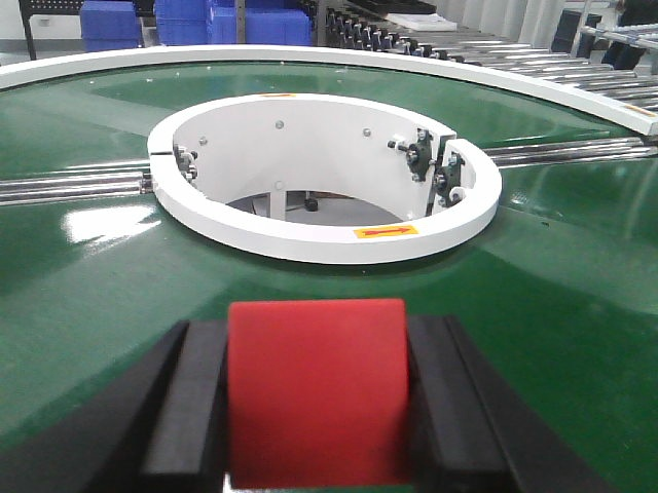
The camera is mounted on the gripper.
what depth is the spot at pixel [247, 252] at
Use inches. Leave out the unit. 25.9
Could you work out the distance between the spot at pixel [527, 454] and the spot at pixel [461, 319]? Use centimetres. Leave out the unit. 50.9
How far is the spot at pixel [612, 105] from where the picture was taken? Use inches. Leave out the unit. 49.2
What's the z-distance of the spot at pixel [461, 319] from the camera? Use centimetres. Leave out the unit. 56.4
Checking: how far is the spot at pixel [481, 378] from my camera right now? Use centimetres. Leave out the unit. 9.7
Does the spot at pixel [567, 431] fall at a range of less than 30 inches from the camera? Yes.
